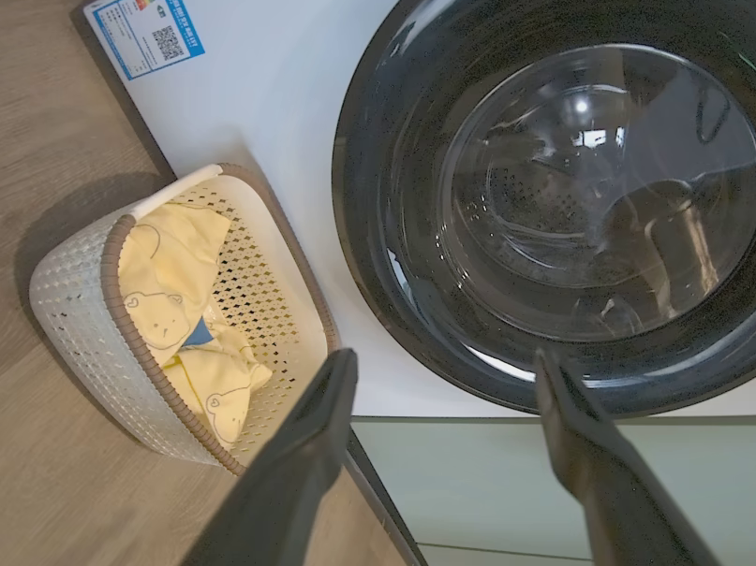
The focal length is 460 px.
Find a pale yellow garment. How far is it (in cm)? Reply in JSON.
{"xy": [214, 370], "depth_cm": 50.6}
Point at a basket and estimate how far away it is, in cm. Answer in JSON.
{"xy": [268, 297], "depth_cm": 59.7}
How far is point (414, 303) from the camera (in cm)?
51.8
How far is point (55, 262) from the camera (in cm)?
38.5
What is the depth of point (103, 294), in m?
0.345
